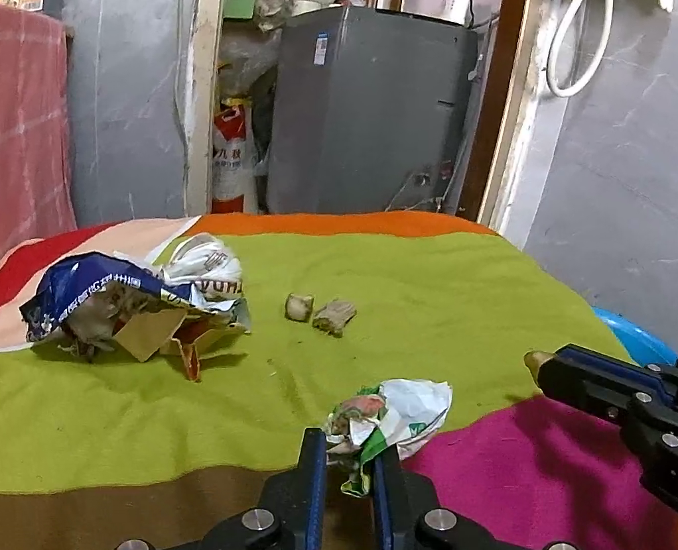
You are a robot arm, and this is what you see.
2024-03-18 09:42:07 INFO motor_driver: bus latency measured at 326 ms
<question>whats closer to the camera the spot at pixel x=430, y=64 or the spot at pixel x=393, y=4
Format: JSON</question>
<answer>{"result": "spot at pixel x=430, y=64"}</answer>
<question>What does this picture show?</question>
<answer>Black gripper fingers reach over a surface covered in a colourful striped cloth, with crumpled wrappers and two small lumps on it and a grey appliance in a doorway behind.</answer>
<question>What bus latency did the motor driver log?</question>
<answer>The logged bus latency was 326 ms.</answer>
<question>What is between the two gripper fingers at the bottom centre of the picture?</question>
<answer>A crumpled white and green wrapper</answer>
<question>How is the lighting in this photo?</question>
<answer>Fairly even indoor light, with soft shadows</answer>
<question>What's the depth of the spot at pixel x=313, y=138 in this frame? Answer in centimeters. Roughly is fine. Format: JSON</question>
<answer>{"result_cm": 117}</answer>
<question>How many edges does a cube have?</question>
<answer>A cube has 12 edges.</answer>
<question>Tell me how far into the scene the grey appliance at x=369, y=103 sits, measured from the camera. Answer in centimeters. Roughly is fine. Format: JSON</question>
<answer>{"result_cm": 111}</answer>
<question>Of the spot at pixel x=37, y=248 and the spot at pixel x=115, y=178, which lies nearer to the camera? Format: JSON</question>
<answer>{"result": "spot at pixel x=37, y=248"}</answer>
